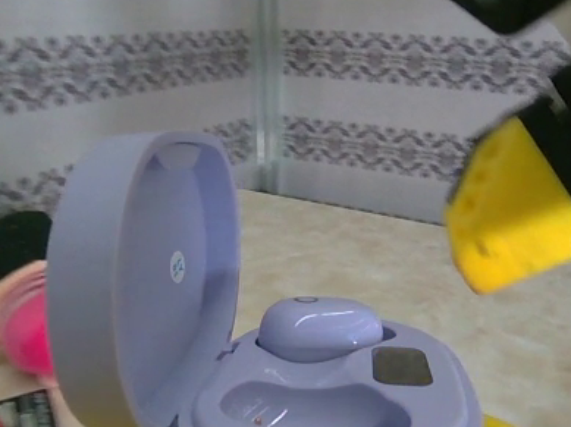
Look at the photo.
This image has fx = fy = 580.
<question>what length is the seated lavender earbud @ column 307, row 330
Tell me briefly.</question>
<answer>In real life, the seated lavender earbud @ column 307, row 330 is about 0.020 m long.</answer>
